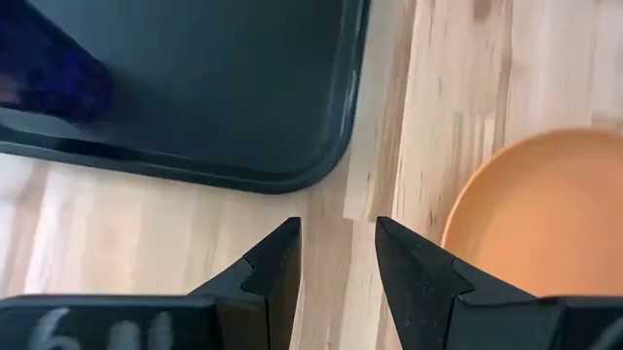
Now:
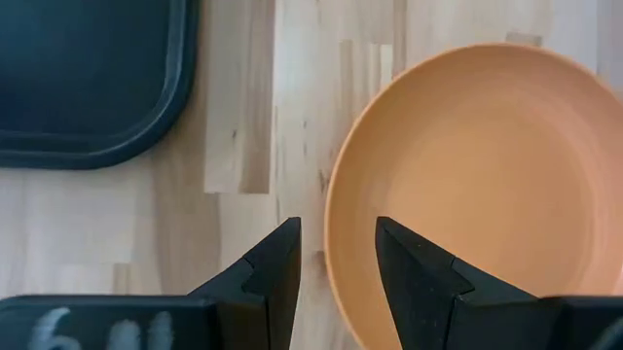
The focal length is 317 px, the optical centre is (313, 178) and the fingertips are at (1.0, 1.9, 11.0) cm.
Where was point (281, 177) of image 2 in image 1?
[401, 212]
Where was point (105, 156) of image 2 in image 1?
[281, 185]
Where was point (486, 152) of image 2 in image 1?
[569, 211]
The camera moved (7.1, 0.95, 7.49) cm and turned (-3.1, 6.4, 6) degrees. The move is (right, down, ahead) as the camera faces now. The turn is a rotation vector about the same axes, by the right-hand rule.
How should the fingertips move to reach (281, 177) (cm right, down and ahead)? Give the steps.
In image 1: (401, 212)
Lens distortion: small
With the camera's turn undone = (401, 212) rotated by (3.1, -6.4, -6) degrees = (366, 187)
Disparity in x = 366 - 281 = 85 px
Pixels from centre = 366 - 313 = 53 px
Depth = (focal length * move right - pixels from centre * move ahead) / disparity = (317 * 7.1 - 53 * 7.49) / 85 = (2250.7 - 396.97) / 85 = 1853.73 / 85 = 21.8 cm
Right of the camera = (x - centre x) * depth / focal length = (281 - 313) * 21.8 / 317 = -2.2 cm
Down from the camera = (y - centre y) * depth / focal length = (177 - 178) * 21.8 / 317 = -0.1 cm
From the fingertips = (right, down, depth) - fingertips = (-2.2, -0.1, 21.8) - (1.0, 1.9, 11.0) = (-3.2, -2.0, 10.8) cm
Between the fingers? no
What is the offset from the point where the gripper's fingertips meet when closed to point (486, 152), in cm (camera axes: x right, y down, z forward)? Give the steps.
In image 1: (569, 211)
Lens distortion: small, but the point shifts too little to triangulate reliably
Depth by eye ~ 24.1 cm
Right of the camera = (x - centre x) * depth / focal length = (486 - 313) * 24.1 / 317 = 13.2 cm
Down from the camera = (y - centre y) * depth / focal length = (152 - 178) * 24.1 / 317 = -2.0 cm
From the fingertips = (right, down, depth) - fingertips = (13.2, -2.0, 24.1) - (1.0, 1.9, 11.0) = (12.2, -3.9, 13.1) cm
Between the fingers? no
